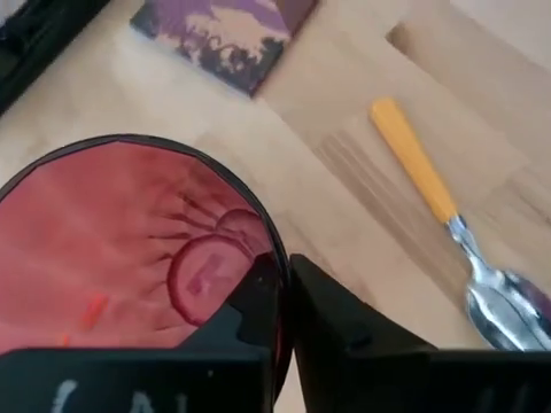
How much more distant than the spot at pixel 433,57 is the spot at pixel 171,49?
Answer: 62 mm
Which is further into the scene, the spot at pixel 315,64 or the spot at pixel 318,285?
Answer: the spot at pixel 315,64
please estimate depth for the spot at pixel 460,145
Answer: 253 mm
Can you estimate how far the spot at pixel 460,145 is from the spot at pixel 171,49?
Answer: 253 mm
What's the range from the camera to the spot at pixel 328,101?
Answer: 288 mm
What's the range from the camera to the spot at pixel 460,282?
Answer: 237 mm
